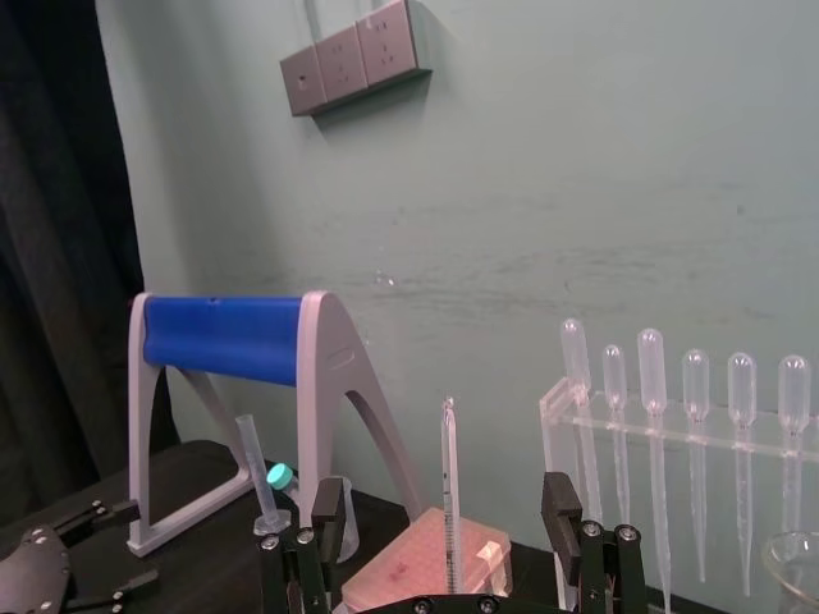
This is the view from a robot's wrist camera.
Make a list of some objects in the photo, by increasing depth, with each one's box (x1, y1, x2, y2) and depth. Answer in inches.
- clear plastic pipette: [778, 356, 811, 532], 10.3 in
- clear plastic pipette: [728, 353, 756, 596], 10.8 in
- clear plastic pipette: [682, 349, 710, 582], 11.3 in
- clear plastic pipette: [637, 329, 671, 614], 11.9 in
- clear plastic pipette: [603, 345, 631, 524], 12.5 in
- clear plastic pipette: [561, 319, 603, 522], 12.7 in
- clear pipette rack: [539, 377, 819, 614], 13.5 in
- blue and white stand: [128, 292, 422, 556], 14.4 in
- tube with teal cap: [266, 463, 360, 563], 18.0 in
- grey wall socket: [280, 0, 431, 116], 26.2 in
- black curtain: [0, 0, 143, 526], 32.2 in

